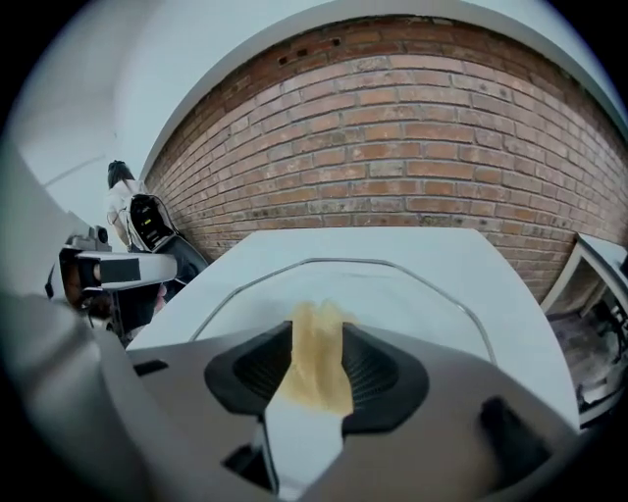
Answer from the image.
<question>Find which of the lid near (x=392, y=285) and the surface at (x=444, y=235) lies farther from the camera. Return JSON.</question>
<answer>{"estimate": "surface at (x=444, y=235)"}</answer>
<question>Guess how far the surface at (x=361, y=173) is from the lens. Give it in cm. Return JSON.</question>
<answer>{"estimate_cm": 46.3}</answer>
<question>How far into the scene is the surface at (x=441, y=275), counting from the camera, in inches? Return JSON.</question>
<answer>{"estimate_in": 9.2}</answer>
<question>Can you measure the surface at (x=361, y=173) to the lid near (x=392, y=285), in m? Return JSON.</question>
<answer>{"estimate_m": 0.397}</answer>
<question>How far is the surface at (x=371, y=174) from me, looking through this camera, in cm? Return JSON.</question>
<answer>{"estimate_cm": 45.4}</answer>
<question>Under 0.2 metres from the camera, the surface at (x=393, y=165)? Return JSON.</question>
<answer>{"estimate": false}</answer>
